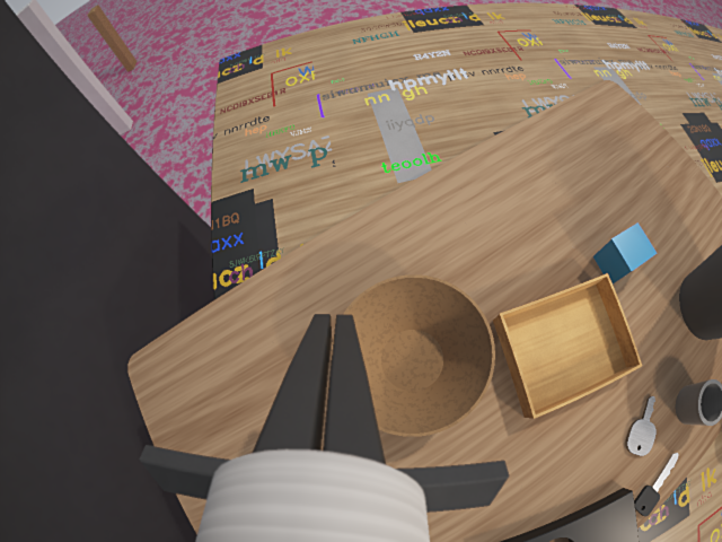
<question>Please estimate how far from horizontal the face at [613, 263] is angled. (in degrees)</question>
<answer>Roughly 90 deg</answer>
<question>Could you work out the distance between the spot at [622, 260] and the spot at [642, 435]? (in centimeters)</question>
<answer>Roughly 13.0 centimeters</answer>
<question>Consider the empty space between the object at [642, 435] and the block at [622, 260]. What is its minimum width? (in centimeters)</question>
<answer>Roughly 9.3 centimeters</answer>
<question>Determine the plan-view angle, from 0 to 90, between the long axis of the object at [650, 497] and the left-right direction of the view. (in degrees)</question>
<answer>Roughly 45 deg</answer>
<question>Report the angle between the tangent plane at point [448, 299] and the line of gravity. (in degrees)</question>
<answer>Roughly 32 deg</answer>
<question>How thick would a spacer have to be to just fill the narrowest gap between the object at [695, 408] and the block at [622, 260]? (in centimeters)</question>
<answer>Roughly 10.5 centimeters</answer>
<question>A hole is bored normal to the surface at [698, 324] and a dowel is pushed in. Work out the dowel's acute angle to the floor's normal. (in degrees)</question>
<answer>Roughly 83 deg</answer>
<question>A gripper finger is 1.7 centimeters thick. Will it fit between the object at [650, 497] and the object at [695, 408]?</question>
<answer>Yep</answer>
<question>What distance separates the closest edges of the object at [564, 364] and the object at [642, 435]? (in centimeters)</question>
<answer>Roughly 3.0 centimeters</answer>
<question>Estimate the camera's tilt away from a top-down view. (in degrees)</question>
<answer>Roughly 22 deg</answer>
